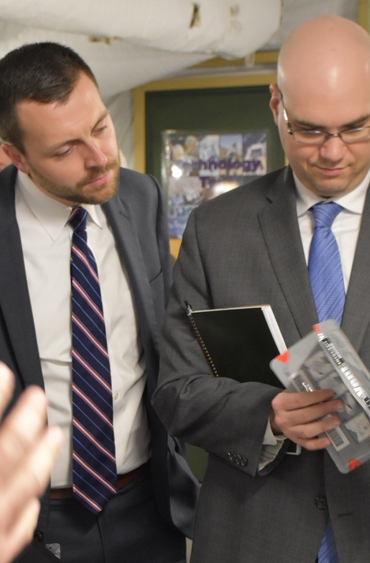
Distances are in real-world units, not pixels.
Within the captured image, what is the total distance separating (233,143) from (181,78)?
1.75 ft

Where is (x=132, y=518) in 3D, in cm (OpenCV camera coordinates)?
(-13, 58, 238)

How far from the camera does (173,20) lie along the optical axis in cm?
457

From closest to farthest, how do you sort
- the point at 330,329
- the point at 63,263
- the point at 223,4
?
the point at 330,329 → the point at 63,263 → the point at 223,4

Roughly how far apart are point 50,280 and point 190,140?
14.0ft

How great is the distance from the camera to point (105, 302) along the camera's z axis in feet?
8.05

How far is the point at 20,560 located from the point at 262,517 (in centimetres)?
51

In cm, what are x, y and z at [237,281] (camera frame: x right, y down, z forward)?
(11, 0, 211)

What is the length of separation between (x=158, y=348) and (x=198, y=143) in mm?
4221

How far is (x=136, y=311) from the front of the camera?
2.48 m

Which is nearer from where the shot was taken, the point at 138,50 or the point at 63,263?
the point at 63,263

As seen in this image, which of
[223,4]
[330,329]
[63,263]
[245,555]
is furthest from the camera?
[223,4]

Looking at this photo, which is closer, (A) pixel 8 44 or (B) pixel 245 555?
(B) pixel 245 555

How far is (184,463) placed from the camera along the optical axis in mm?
2577

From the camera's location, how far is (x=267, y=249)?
6.91 ft

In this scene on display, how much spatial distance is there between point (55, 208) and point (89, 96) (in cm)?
28

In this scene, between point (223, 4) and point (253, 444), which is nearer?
point (253, 444)

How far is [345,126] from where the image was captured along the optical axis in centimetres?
201

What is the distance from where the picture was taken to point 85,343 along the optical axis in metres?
2.36

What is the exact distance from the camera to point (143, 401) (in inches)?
97.6

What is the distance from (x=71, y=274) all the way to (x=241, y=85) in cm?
429

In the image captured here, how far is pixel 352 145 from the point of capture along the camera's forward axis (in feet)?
6.64

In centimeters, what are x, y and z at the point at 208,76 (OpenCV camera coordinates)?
(15, -130, 654)
